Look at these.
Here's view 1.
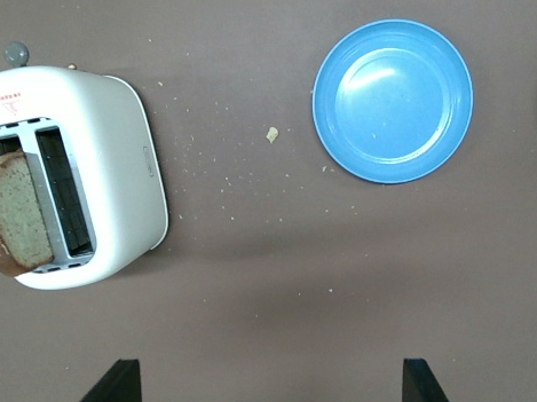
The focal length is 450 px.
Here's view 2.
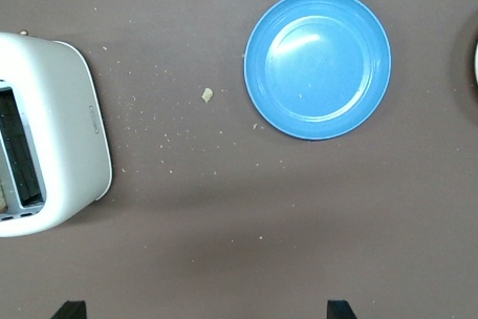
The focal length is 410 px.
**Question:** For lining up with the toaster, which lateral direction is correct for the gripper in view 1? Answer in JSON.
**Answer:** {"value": "left"}

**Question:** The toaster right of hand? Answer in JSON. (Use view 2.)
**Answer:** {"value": false}

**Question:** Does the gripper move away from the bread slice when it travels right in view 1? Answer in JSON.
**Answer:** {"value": true}

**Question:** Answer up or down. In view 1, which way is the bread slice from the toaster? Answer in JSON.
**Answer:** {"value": "down"}

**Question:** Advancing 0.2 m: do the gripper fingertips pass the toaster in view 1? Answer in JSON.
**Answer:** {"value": false}

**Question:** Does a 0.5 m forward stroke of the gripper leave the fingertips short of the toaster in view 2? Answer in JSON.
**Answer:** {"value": false}

